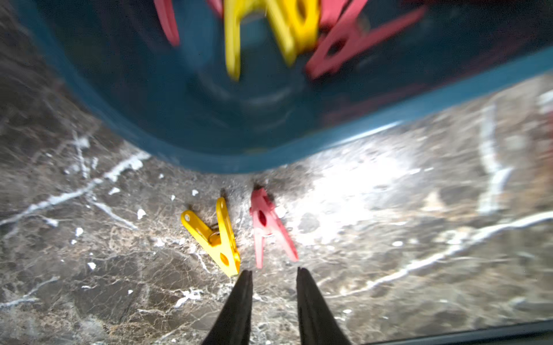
1. If they were exactly equal in size, which would fill less of the frame: the yellow clothespin located at (217,243) or the yellow peg located at (306,36)?
the yellow clothespin
2. To carry the yellow clothespin located at (217,243) over to the yellow peg located at (306,36), should the arm head toward the right side of the frame?
yes
3. With a gradient filter shading the upper part of the frame, which of the red clothespin located at (268,224) or the yellow peg located at (306,36) receives heavier shading?
the yellow peg
4. If the picture loses rows of pixels from its top, does the yellow peg located at (306,36) outlast the red clothespin located at (268,224)?
no
5. Working right-to-left across the frame, which of the yellow peg located at (306,36) and the yellow clothespin located at (217,243) gets handled last, the yellow peg located at (306,36) or the yellow clothespin located at (217,243)?
the yellow clothespin
6. If the gripper traveled in a straight line from the camera to each object, which trip would be shorter, the yellow clothespin located at (217,243) or the yellow peg located at (306,36)?
the yellow peg
